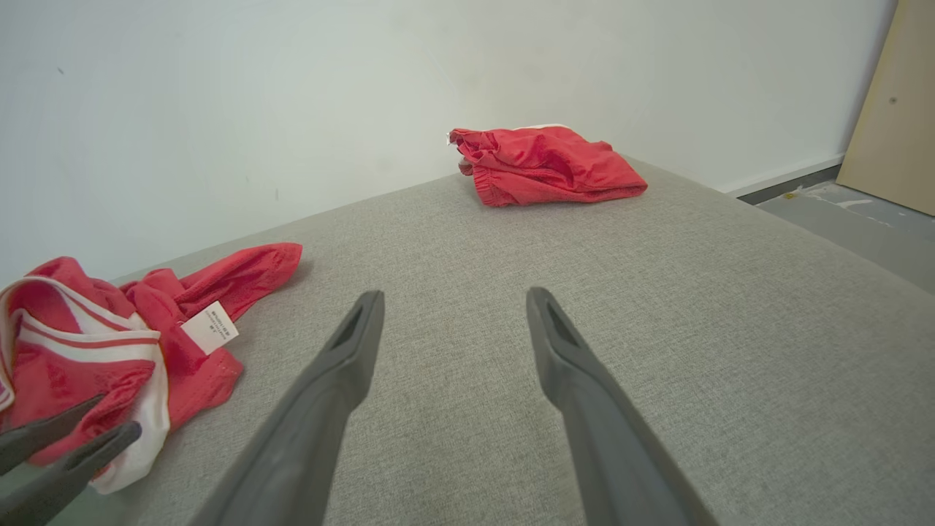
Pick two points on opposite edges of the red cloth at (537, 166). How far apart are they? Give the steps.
True span ≈ 17.3 cm
Edges: (460, 168), (628, 164)
Span in the image = √((628 − 460)² + (168 − 164)²) = 168 px
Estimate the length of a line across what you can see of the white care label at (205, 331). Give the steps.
True span ≈ 2.9 cm
Edges: (193, 340), (229, 316)
Span in the image = √((229 − 193)² + (340 − 316)²) = 43 px
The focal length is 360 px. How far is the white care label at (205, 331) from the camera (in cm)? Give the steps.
Distance from the camera = focal length × true span ÷ span in the image = 360 × 2.9 ÷ 43 = 24.3 cm
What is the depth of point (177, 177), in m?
0.54
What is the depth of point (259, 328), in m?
0.26
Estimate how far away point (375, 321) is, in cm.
9.8
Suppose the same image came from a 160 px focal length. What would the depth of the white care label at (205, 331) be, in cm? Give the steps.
Distance from the camera = focal length × true span ÷ span in the image = 160 × 2.9 ÷ 43 = 10.8 cm
